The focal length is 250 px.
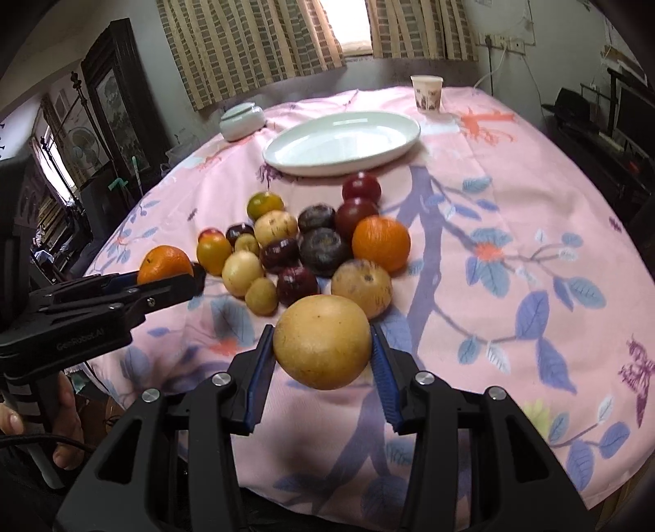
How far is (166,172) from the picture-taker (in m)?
1.200

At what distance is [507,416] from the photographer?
0.051 metres

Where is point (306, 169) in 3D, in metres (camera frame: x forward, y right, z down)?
(0.301, -0.023, -0.124)

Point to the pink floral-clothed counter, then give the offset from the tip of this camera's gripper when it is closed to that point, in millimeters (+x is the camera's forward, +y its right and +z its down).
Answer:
(511, 196), offset (86, 207, -115)

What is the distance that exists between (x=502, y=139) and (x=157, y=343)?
0.532 m

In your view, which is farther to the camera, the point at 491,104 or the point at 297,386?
the point at 491,104

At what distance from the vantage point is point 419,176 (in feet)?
0.910

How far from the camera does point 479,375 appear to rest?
12.2cm

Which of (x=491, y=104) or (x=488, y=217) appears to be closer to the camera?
(x=488, y=217)

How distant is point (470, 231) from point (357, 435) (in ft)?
0.639

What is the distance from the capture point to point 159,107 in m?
1.223

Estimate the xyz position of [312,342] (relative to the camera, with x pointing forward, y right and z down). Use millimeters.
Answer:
(95, -4, 29)

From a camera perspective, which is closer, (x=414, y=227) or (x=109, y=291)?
(x=109, y=291)

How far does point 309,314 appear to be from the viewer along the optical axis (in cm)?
10.3

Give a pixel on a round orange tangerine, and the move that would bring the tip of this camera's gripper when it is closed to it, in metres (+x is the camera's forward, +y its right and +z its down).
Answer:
(163, 262), offset (0.015, -0.108, -0.040)

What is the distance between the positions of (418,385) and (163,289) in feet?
0.465

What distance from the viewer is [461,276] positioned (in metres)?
0.176

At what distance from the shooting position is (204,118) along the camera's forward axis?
1.281m

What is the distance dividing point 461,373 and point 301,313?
108 millimetres

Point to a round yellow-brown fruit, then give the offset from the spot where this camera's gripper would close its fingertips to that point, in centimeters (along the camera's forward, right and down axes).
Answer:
[321, 341], offset (-3.5, -0.2, -0.8)
